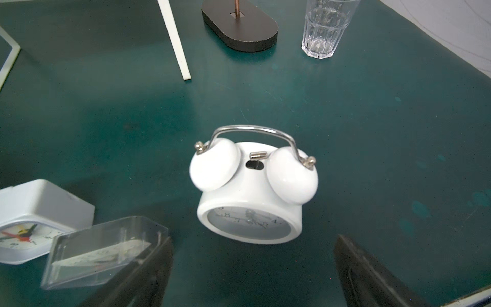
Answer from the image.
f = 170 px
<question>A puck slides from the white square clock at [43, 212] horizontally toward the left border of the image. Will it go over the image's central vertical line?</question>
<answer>No</answer>
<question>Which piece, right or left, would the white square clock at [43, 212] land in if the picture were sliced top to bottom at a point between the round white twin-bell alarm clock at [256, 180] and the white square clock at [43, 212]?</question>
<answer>Left</answer>
